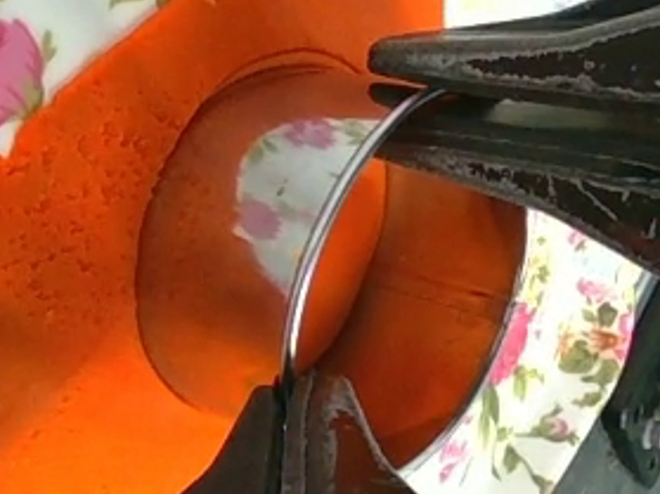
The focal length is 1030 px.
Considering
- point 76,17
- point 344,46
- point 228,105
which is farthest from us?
point 344,46

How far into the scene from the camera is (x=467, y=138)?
151mm

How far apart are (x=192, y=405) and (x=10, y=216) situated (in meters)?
0.053

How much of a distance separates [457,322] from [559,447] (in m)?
0.127

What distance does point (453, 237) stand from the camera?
7.93 inches

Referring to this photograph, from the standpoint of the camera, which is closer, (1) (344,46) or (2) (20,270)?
(2) (20,270)

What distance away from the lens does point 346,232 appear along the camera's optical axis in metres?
0.202

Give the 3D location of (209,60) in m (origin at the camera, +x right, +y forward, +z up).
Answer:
(-0.019, 0.163, 0.030)

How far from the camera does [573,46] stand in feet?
0.435

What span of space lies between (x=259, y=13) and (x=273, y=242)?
44 mm

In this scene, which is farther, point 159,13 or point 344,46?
point 344,46

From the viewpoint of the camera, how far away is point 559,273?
0.304 metres

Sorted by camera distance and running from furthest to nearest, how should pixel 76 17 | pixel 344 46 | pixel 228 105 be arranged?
pixel 344 46
pixel 228 105
pixel 76 17

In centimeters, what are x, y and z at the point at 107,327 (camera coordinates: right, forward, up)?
(-3.5, 16.1, -1.3)

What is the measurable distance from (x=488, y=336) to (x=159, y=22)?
88 millimetres

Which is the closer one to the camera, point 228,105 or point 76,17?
point 76,17

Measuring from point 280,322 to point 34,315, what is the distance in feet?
0.119

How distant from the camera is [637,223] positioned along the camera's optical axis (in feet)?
0.431

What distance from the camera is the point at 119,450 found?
0.170 meters

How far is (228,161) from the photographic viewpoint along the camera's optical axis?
0.515ft

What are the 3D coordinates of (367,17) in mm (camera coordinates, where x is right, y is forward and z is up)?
(7, 193, 43)

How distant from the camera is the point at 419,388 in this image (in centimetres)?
19.6

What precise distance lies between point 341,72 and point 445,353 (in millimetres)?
58
